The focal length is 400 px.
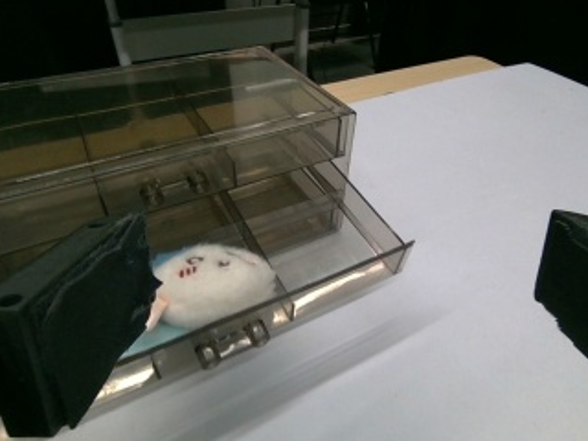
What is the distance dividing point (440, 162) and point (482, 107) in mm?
155

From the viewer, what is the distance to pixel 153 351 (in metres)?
0.174

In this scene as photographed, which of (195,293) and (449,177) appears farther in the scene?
(449,177)

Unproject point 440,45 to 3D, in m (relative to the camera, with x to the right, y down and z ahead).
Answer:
(0.477, -0.572, 1.264)

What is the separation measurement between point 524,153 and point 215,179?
0.341m

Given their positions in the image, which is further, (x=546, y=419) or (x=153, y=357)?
(x=546, y=419)

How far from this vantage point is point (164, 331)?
0.182 m

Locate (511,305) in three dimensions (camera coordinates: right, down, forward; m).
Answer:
(0.149, 0.059, 0.263)

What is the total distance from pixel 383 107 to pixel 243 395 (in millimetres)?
369

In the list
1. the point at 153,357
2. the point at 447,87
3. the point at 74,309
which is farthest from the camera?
the point at 447,87

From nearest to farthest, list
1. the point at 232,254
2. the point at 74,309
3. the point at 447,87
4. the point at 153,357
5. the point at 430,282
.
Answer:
the point at 74,309
the point at 153,357
the point at 232,254
the point at 430,282
the point at 447,87

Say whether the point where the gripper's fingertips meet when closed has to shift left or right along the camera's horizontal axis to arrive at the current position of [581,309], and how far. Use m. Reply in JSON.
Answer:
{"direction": "right", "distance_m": 0.040}

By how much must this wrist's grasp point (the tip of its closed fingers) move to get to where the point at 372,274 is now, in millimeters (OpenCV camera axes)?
(28, 24, 113)

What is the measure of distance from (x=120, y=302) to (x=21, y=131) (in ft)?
0.780

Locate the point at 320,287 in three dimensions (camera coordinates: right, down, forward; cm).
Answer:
(1.4, 3.5, 20.6)

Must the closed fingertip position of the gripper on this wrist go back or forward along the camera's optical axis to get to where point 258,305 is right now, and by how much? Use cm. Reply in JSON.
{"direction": "forward", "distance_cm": 8.0}

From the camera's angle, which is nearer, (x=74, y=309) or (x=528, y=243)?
(x=74, y=309)

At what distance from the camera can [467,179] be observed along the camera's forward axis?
36.8 centimetres

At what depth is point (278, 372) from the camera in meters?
0.228

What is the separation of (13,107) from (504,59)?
115.9cm

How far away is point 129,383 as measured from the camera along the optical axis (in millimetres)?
184

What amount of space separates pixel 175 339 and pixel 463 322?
0.180m

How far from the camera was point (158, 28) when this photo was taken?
1376 millimetres

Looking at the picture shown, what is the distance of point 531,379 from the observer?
0.738 feet

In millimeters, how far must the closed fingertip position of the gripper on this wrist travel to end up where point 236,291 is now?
93

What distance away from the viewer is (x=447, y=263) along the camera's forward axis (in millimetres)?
290

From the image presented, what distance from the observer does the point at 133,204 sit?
8.44 inches
